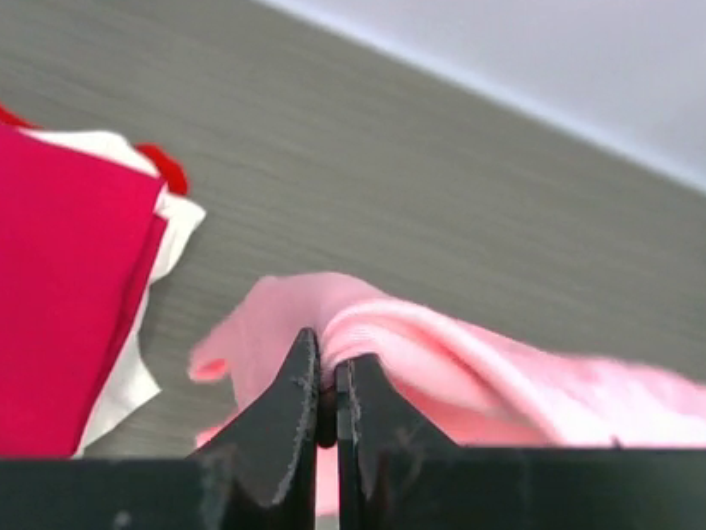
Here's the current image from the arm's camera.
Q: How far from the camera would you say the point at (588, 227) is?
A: It's 70.7 cm away.
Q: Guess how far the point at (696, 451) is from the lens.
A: Its depth is about 3.5 cm.
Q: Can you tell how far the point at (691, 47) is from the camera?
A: It's 63.1 cm away.
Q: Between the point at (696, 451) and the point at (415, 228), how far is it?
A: 59.8 cm or so.
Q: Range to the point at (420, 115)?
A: Estimated at 68.0 cm.
